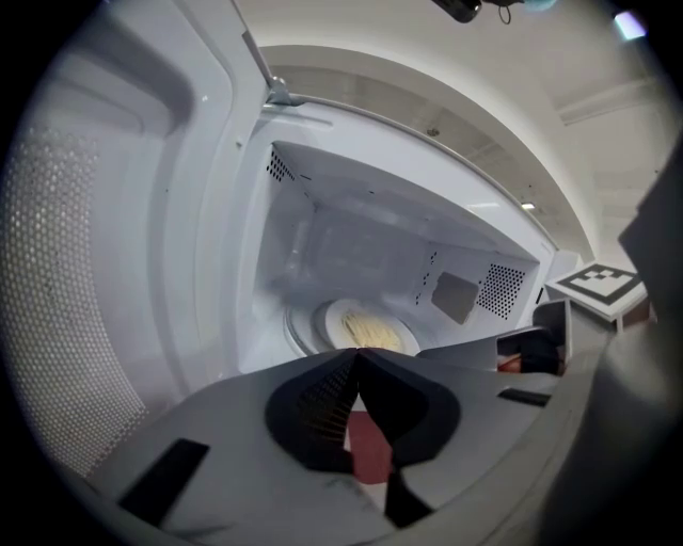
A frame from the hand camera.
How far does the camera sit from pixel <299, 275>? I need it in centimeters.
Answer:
~31 cm
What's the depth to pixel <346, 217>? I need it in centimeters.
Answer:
~32 cm
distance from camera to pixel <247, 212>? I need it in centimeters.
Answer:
~8 cm
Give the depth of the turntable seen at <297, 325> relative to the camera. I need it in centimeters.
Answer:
~17 cm
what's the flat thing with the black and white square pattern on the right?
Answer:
it looks like a printed fiducial marker tag.
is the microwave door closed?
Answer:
no, it's open
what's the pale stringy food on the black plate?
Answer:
the plate is white, not black; the food looks like noodles
